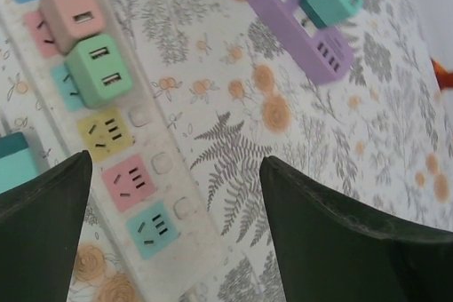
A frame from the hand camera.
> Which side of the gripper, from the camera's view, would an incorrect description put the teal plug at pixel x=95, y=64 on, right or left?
Right.
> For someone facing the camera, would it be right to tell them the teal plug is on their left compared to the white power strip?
No.
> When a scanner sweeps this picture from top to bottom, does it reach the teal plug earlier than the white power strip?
Yes.
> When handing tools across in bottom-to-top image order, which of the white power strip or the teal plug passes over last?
The teal plug.
